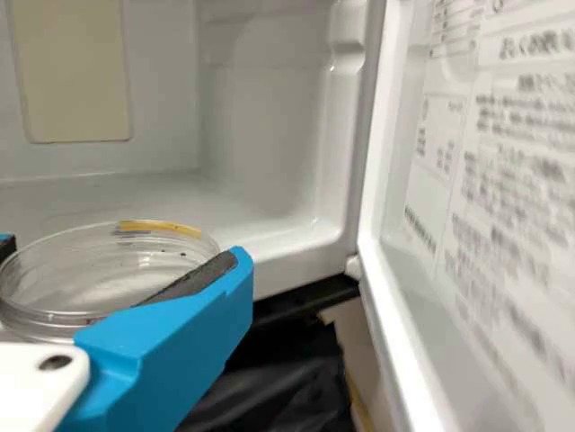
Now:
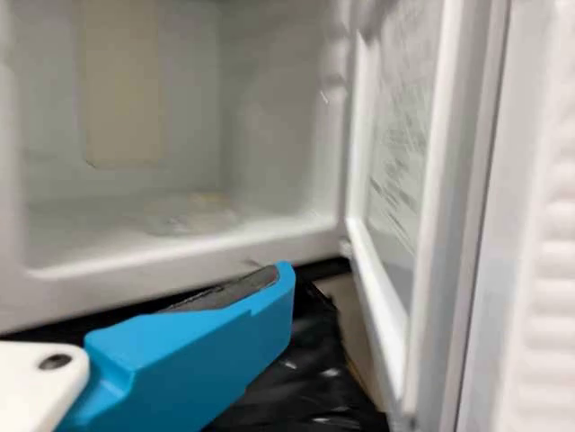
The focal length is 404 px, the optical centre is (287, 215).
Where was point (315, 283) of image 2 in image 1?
[318, 311]
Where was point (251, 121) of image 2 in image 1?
[235, 93]
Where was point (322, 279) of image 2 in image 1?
[326, 307]
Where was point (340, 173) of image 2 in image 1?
[350, 170]
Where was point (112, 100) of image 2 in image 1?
[56, 59]
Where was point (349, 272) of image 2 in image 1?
[357, 294]
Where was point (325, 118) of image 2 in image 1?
[333, 96]
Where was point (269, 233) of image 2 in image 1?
[257, 253]
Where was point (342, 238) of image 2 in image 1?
[351, 255]
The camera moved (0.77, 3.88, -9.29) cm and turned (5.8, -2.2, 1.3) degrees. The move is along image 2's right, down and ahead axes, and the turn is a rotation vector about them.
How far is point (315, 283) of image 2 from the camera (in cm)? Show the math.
Same point in image 1: (318, 311)
Lens distortion: small
Corrected for the turn = (318, 311) rotated by (-5.8, 2.2, -1.3) degrees = (338, 355)
Disparity in y = 355 - 283 = 72 px
Pixels from centre = 355 - 215 = 140 px
Depth = (focal length * move down - pixels from centre * move ahead) / disparity = (404 * 3.88 - 140 * (-9.29)) / 72 = (1567.52 - (-1300.6)) / 72 = 2868.12 / 72 = 39.8 cm
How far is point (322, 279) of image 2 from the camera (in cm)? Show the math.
Same point in image 1: (326, 307)
Lens distortion: small
Corrected for the turn = (326, 307) rotated by (-5.8, 2.2, -1.3) degrees = (346, 351)
Disparity in y = 351 - 279 = 72 px
Pixels from centre = 351 - 215 = 136 px
Depth = (focal length * move down - pixels from centre * move ahead) / disparity = (404 * 3.88 - 136 * (-9.29)) / 72 = (1567.52 - (-1263.44)) / 72 = 2830.96 / 72 = 39.3 cm
